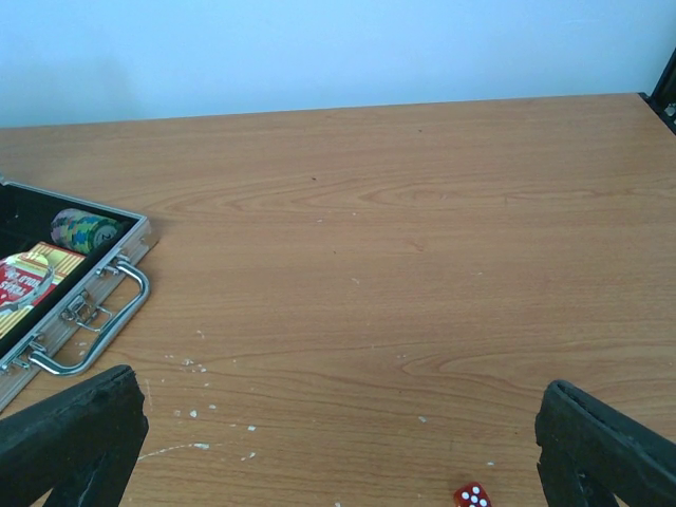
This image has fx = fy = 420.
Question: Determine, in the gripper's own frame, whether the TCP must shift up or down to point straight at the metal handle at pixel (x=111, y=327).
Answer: You'd move down.

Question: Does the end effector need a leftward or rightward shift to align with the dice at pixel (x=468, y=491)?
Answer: It's right for the dice at pixel (x=468, y=491).

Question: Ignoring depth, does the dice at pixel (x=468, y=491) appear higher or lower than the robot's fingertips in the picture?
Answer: The dice at pixel (x=468, y=491) is lower in the picture.

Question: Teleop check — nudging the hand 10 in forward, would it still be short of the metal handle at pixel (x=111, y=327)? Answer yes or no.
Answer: No

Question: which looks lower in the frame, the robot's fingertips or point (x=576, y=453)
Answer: Point (x=576, y=453) is lower in the frame.

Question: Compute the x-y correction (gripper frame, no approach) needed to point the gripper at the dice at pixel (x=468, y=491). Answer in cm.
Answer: Move the gripper 7.3 cm right and 16.0 cm down.

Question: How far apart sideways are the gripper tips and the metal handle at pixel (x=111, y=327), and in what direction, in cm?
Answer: 19.2 cm left.

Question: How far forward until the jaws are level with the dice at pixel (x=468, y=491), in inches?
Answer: Around 3.0 in to go.

